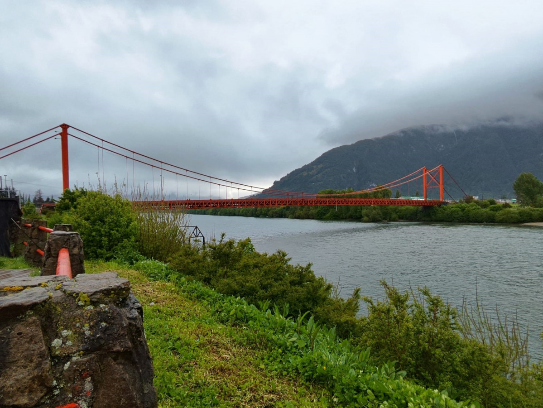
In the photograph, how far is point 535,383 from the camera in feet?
13.4

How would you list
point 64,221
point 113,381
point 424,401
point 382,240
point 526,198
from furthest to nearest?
point 526,198, point 382,240, point 64,221, point 424,401, point 113,381

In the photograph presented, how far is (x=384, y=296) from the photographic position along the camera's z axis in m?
9.27

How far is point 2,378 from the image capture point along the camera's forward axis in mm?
945

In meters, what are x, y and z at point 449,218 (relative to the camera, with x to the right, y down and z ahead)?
(27.78, 2.19, 50.47)

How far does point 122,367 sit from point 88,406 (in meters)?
0.14

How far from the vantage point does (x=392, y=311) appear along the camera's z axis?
412 centimetres

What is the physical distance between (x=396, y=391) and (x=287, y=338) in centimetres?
118

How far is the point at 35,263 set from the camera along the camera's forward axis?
231 inches

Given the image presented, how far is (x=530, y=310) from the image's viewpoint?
8.99 metres

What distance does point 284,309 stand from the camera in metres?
4.78

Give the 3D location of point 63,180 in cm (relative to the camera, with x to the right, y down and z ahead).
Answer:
(-1039, -118, 1616)

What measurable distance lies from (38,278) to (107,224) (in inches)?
259

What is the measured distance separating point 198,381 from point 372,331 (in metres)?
2.46

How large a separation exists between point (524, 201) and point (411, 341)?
65.9 meters

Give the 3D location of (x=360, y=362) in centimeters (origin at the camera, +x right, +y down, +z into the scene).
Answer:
(89, 158, 324)

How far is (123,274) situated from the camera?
5449 millimetres

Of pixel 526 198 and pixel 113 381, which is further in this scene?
pixel 526 198

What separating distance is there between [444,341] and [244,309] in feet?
7.79

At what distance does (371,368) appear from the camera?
3.12 m

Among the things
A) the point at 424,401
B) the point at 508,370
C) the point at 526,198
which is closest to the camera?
the point at 424,401

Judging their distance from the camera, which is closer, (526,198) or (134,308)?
(134,308)

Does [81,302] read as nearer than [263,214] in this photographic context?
Yes
